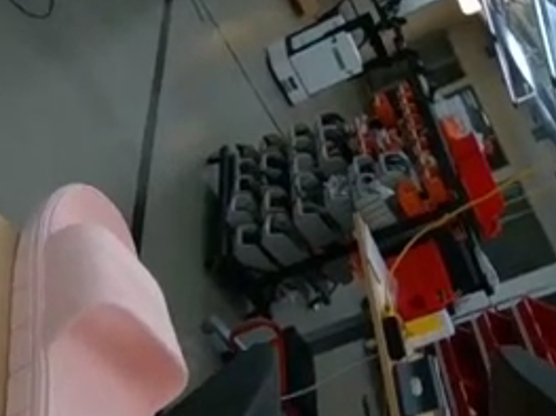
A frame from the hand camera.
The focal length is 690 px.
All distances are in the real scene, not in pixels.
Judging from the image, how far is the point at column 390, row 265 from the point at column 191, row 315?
About 3.0 ft

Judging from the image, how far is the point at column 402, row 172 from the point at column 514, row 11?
About 10.2 ft

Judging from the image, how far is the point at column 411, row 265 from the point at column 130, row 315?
About 9.0 ft

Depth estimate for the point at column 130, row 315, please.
About 1.2 ft

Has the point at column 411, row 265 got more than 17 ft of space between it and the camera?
No

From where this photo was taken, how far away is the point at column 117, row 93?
About 10.5 ft

